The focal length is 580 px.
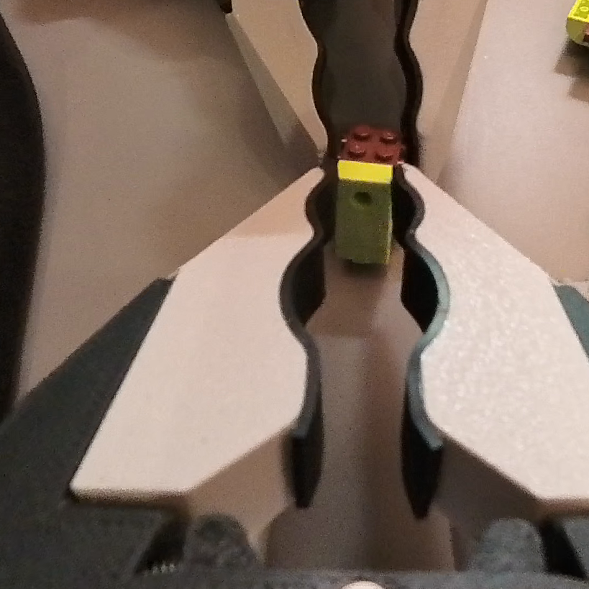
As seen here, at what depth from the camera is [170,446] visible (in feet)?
0.242

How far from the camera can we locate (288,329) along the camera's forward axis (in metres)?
0.087

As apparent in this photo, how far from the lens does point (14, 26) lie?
257mm

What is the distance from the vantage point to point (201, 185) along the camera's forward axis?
20.7cm

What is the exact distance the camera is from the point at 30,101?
221 mm

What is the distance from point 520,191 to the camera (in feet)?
0.596

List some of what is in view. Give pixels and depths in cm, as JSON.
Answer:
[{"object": "lime-green oblong plastic brick", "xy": [362, 221], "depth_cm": 16.3}]

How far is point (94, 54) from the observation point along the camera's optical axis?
0.792 feet

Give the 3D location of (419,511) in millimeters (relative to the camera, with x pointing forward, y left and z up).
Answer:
(136, -30, -47)

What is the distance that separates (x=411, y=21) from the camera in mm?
147
